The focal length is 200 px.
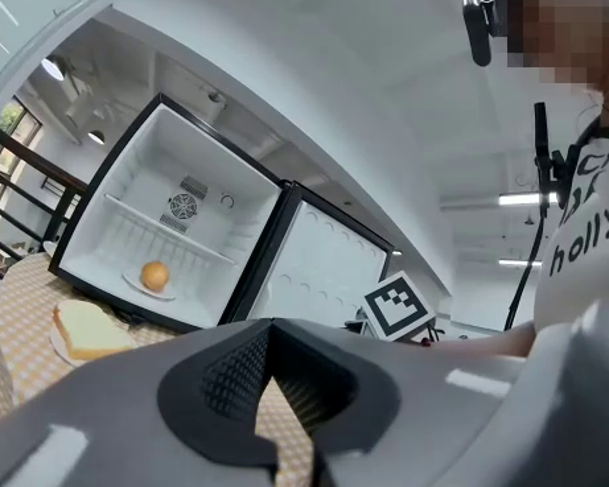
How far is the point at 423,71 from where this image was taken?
5.805 ft

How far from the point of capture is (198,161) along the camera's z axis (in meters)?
0.493

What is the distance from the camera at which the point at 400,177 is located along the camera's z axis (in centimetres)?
267.9

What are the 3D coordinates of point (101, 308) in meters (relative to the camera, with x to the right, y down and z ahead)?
(-0.418, 0.152, 0.287)

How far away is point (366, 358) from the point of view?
73 mm

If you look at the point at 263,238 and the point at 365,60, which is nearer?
the point at 263,238

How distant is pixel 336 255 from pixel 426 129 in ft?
10.265

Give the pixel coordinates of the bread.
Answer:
(91, 330)

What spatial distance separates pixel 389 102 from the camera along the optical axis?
2.350 metres

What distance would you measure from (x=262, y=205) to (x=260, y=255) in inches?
6.46

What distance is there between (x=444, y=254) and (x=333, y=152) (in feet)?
12.959

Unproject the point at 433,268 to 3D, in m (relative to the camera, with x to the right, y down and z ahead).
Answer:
(2.584, 0.532, 3.740)

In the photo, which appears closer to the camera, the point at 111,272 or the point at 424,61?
the point at 111,272

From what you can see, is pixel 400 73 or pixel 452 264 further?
pixel 452 264

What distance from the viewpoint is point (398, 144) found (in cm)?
262.1

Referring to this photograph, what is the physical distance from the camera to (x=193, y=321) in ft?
1.382

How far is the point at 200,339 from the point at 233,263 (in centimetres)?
45.0

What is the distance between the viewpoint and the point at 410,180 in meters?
2.874

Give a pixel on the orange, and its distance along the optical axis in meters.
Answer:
(153, 276), 0.407 meters
